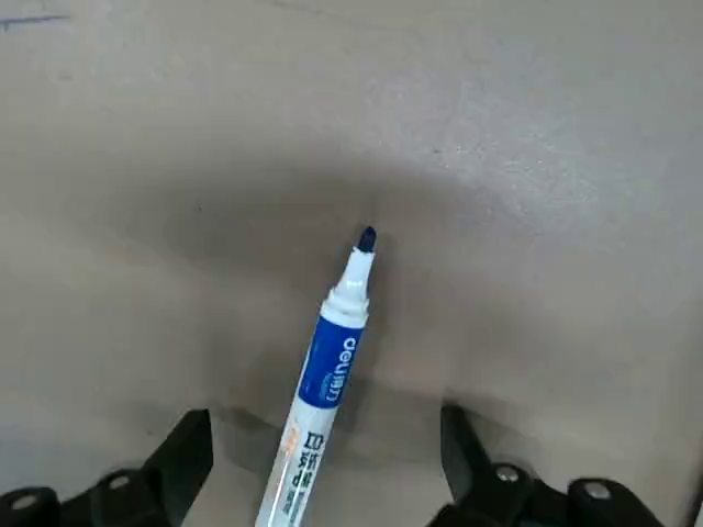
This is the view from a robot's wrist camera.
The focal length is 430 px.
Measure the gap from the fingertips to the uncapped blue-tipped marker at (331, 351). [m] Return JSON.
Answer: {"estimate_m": 0.036}
